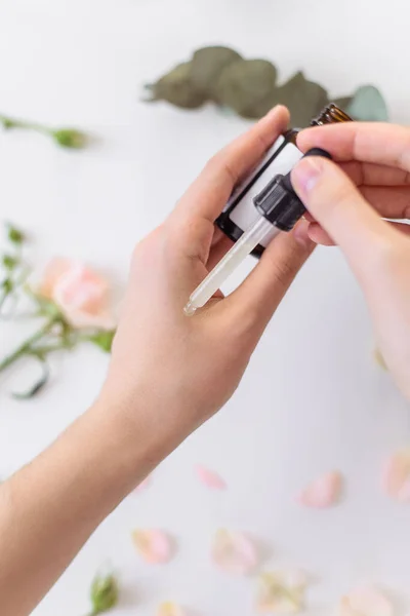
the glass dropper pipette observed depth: 45.7 centimeters
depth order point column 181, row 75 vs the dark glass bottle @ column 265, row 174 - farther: point column 181, row 75
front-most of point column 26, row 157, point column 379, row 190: point column 379, row 190
